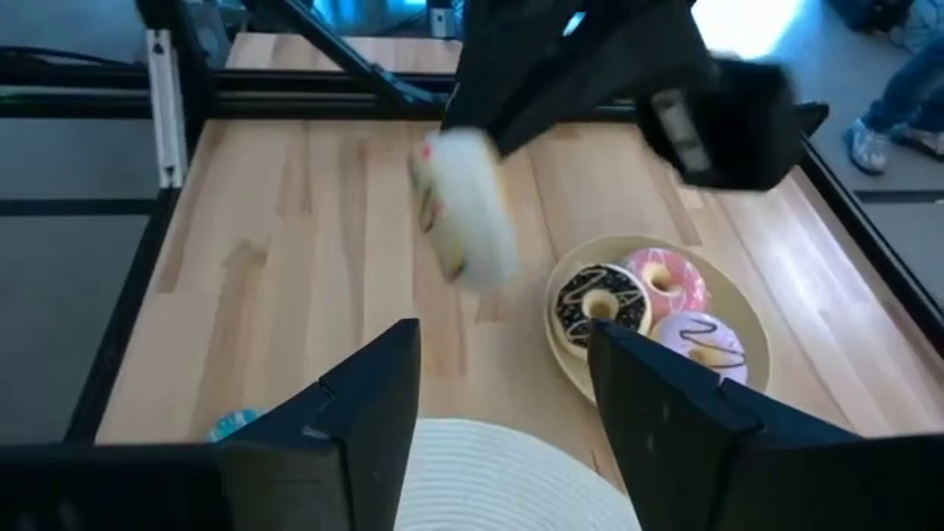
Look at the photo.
> how far the brown-white at (x=598, y=301) from gripper fingers
In centimetres, please. No need to be exact. Just the number.
31
> Could you estimate how far the beige plate at (x=751, y=328) is from the fingertips of the gripper? In centimetres, please. No need to be exact. Just the number.
39
